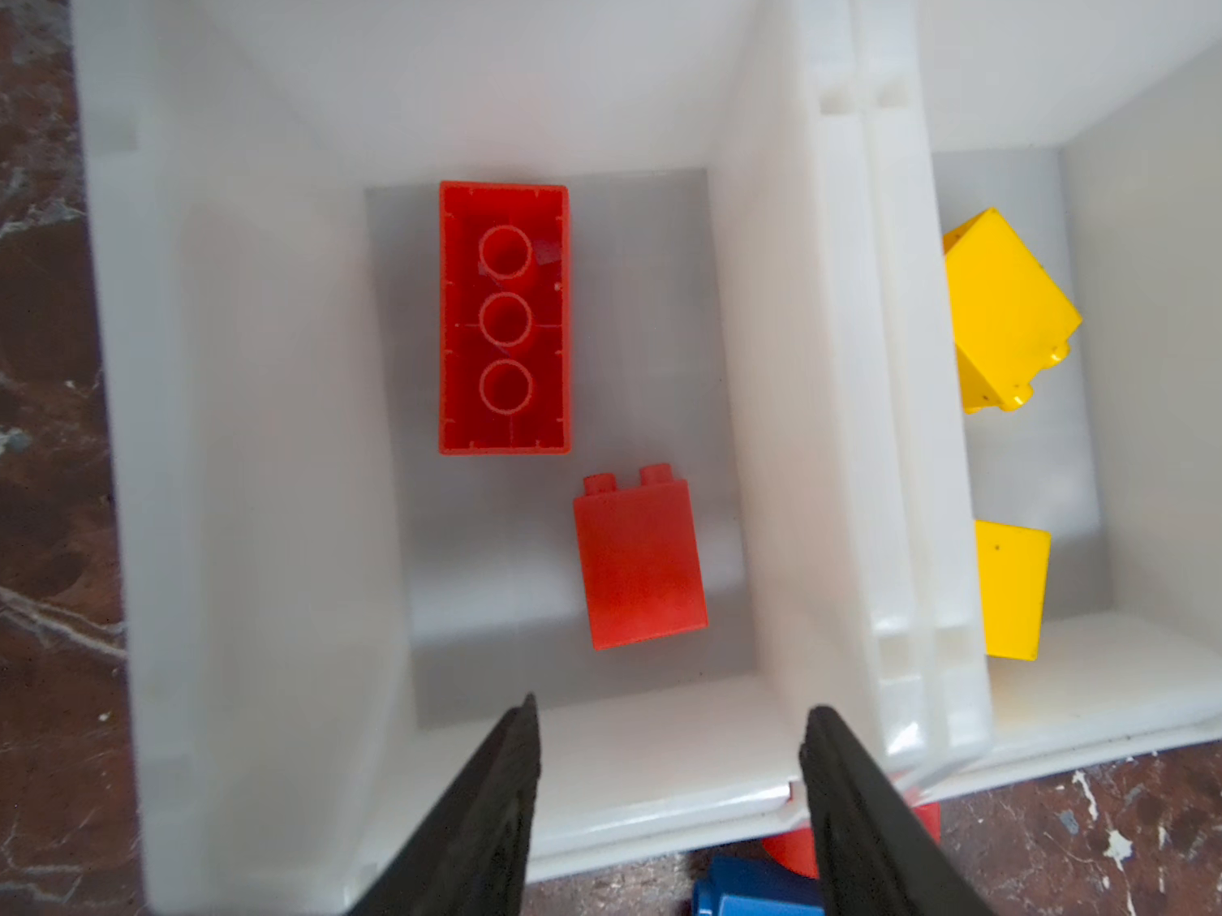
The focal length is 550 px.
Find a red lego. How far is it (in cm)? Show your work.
Location: (634, 525)
Edge pixels: (581, 564), (696, 547)
Span in pixels = √((696 − 581)² + (564 − 547)²) = 116 px
True span ≈ 3.1 cm
Distance from the camera = focal length × true span / span in pixels = 550 × 3.1 / 116 = 14.7 cm
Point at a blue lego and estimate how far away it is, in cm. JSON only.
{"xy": [763, 883], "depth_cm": 15.9}
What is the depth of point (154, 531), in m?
0.080
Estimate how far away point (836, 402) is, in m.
0.093
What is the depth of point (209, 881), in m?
0.081
